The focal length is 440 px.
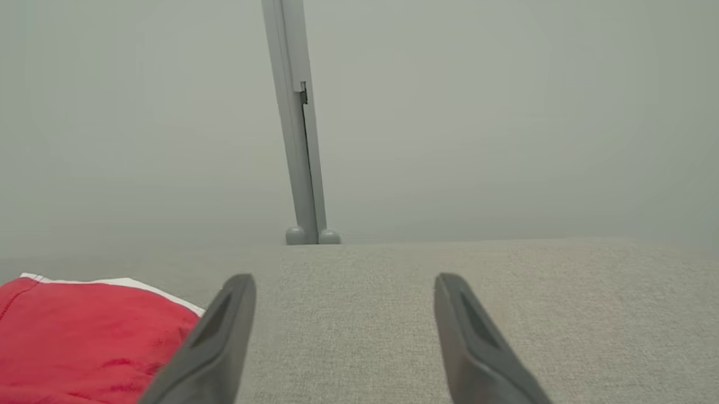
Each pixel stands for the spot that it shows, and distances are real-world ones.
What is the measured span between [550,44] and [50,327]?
0.69m

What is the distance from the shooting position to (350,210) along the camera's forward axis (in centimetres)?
80.1

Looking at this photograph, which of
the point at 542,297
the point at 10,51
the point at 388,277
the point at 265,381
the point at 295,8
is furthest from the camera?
the point at 10,51

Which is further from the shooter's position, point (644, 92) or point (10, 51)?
point (10, 51)

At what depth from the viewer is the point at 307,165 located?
791 mm

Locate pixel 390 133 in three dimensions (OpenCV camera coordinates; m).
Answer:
(0.048, -0.109, 0.736)

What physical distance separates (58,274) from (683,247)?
0.69 meters

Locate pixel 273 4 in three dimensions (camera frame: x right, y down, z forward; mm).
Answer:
(-129, -293, 686)

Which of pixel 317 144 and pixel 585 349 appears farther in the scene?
pixel 317 144

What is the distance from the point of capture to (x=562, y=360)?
0.31 meters

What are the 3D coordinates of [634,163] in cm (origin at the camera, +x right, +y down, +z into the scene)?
(43.0, -5.9, 72.2)

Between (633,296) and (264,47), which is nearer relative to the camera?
(633,296)

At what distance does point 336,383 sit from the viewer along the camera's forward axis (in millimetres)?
297

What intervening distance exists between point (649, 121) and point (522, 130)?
0.602 feet

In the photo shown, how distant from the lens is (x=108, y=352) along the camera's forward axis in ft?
0.90

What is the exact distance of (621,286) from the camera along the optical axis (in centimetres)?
40.2

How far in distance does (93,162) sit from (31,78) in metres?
0.17

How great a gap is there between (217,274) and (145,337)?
158mm

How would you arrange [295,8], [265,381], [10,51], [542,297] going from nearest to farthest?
[265,381] < [542,297] < [295,8] < [10,51]

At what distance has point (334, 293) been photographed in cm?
40.3

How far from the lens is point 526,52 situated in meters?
0.67

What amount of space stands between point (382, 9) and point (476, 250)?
15.16 inches

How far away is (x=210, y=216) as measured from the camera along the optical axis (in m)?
0.84
